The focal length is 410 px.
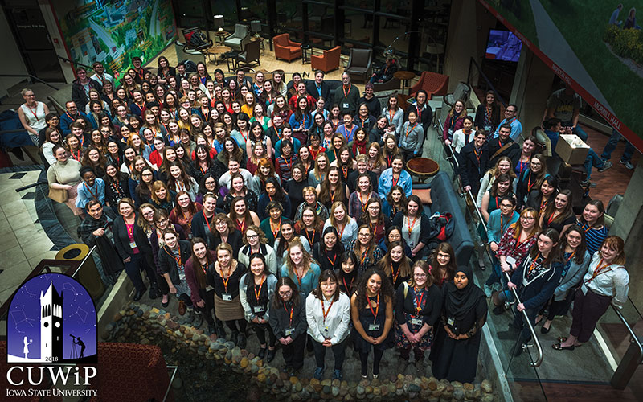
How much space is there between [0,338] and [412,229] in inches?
208

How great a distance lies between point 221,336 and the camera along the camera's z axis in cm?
552

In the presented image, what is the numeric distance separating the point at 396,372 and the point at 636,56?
169 inches

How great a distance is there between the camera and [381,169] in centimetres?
627

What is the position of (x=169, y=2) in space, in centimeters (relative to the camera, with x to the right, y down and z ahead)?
(-701, -920, 1905)

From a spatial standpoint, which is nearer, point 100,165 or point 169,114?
point 100,165

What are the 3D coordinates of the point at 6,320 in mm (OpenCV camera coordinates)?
(-3699, 1403, 4840)

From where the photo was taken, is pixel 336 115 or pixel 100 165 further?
pixel 336 115

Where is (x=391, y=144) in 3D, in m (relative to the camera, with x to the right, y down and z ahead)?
(1.08, -0.87, 6.35)

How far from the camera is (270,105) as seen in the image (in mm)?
8398

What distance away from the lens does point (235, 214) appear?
17.0 feet

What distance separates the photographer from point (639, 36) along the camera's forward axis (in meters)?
4.14

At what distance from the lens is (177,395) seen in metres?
4.76

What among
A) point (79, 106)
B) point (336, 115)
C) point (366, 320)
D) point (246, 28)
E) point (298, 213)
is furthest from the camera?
point (246, 28)

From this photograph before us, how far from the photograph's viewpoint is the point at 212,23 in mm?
19047

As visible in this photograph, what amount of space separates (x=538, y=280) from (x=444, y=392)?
65.1 inches

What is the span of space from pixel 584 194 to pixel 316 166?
4.64 metres

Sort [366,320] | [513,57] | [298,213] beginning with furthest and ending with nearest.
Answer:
[513,57]
[298,213]
[366,320]

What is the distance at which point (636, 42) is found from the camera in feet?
13.8

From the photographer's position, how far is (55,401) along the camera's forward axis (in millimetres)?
4699

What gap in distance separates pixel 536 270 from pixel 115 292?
5.47m

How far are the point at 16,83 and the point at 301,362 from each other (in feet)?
42.9

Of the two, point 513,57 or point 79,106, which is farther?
point 513,57
